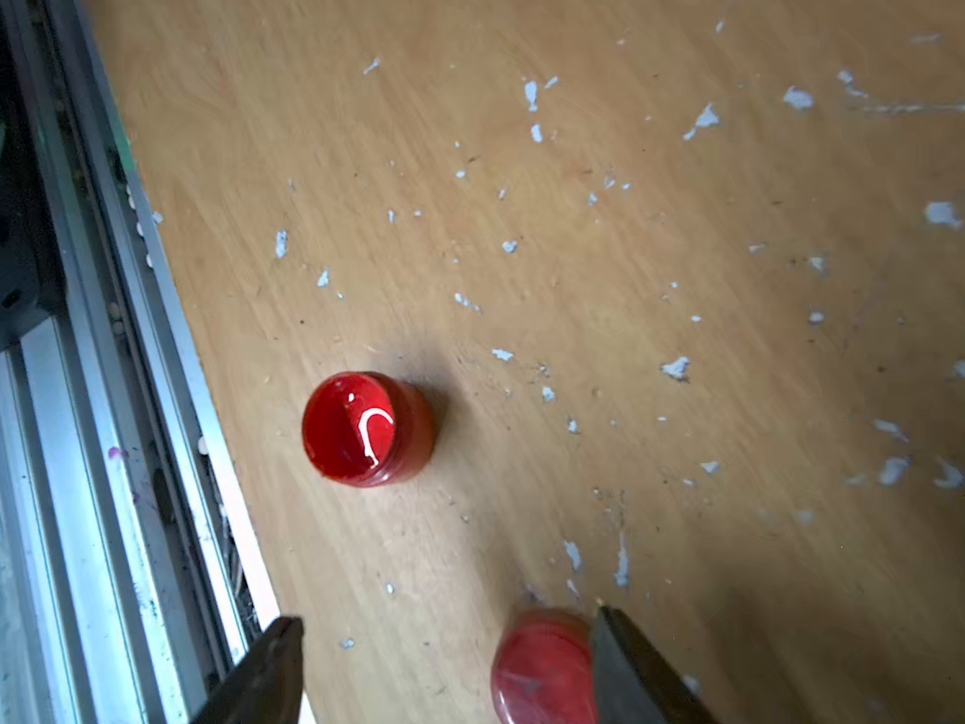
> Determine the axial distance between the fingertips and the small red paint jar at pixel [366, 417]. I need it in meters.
0.066
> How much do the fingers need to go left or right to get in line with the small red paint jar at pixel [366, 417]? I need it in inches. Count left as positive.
+0.9
